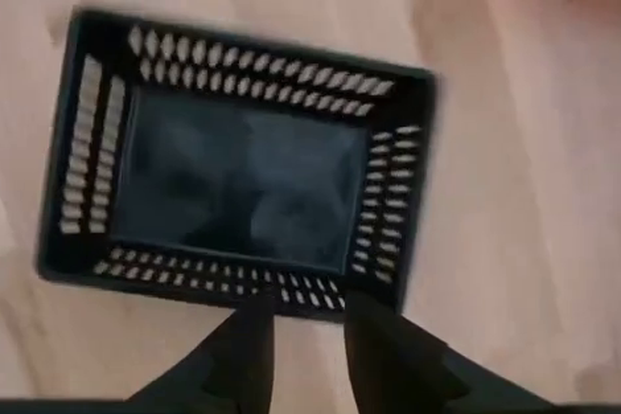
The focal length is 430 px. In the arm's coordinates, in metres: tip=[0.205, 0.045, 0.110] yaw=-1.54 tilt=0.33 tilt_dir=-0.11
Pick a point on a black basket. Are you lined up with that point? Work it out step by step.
Black basket: pixel (238, 185)
Going straight down, the gripper lands at: (279, 265)
Offset right in the picture ≈ -0.023 m
Offset up in the picture ≈ 0.043 m
Picture right, in the arm's axes = (cos(yaw), sin(yaw)) = (cos(-1.54), sin(-1.54)) = (0.031, -1.000)
Picture up, in the arm's axes = (-sin(yaw), cos(yaw)) = (1.000, 0.031)
Move = offset right · picture right + offset up · picture up = -0.023 · (0.031, -1.000) + 0.043 · (1.000, 0.031) = (0.042, 0.024) m
Goal = tip + move = (0.205, 0.045) + (0.042, 0.024) = (0.247, 0.069) m
Distance to move = √(0.042² + 0.024²) = 0.048 m
Lined up (within 0.02 m)? 0.048 ≥ 0.02, so no
